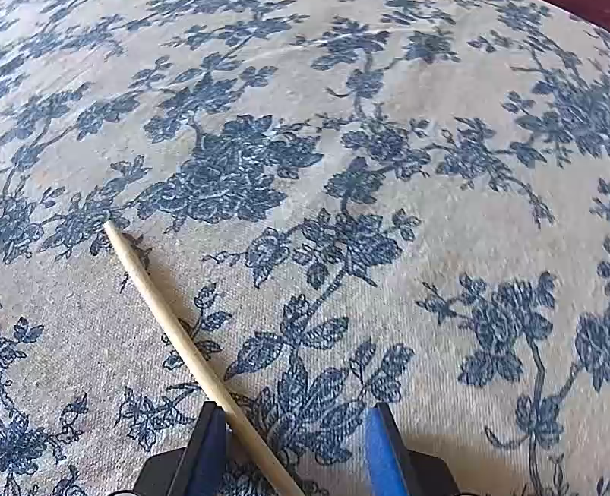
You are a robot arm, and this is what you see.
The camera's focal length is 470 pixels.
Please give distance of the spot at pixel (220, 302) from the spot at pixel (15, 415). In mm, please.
77
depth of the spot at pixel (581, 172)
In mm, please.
186
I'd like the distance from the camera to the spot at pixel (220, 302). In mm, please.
144
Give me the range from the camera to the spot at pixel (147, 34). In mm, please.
242
